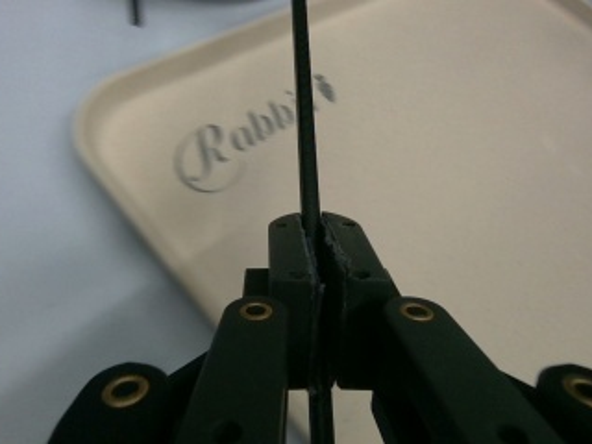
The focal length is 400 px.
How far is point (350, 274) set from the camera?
80 millimetres

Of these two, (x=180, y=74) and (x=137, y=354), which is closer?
(x=137, y=354)

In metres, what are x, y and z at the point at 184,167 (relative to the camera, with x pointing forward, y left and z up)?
(0.170, 0.048, 0.024)

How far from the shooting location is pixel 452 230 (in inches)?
7.52

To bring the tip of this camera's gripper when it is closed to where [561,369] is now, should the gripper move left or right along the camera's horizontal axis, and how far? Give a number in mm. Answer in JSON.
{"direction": "right", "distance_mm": 36}

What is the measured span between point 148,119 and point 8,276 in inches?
3.39

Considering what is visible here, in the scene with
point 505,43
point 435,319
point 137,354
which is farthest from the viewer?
point 505,43

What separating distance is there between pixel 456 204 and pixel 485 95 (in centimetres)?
9.4

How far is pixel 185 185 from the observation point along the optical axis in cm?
16.6

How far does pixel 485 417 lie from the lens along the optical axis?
5.1 centimetres

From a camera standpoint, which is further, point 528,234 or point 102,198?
point 528,234

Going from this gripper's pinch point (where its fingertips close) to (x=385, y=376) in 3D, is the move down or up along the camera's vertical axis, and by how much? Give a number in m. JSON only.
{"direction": "down", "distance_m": 0.022}

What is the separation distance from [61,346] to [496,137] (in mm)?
236

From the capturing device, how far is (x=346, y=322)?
0.258 feet

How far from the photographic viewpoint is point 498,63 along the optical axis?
272mm

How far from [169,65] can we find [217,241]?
92 millimetres

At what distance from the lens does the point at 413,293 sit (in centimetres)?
16.9

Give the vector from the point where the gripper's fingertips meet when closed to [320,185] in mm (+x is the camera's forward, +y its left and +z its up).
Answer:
(71, -7, 23)

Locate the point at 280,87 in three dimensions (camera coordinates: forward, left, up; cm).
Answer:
(20.9, 0.8, 7.0)

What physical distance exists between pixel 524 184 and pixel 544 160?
28mm

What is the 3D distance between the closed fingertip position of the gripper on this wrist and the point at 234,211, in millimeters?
62

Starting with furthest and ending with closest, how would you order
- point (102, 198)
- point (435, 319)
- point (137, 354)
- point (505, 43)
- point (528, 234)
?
1. point (505, 43)
2. point (528, 234)
3. point (102, 198)
4. point (137, 354)
5. point (435, 319)

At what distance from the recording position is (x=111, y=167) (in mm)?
161

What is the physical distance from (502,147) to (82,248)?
0.718 ft

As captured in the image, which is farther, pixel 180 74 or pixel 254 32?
pixel 254 32

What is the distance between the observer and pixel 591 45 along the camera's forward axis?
1.037ft

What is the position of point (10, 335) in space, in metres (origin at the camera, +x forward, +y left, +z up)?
(0.124, 0.093, -0.037)
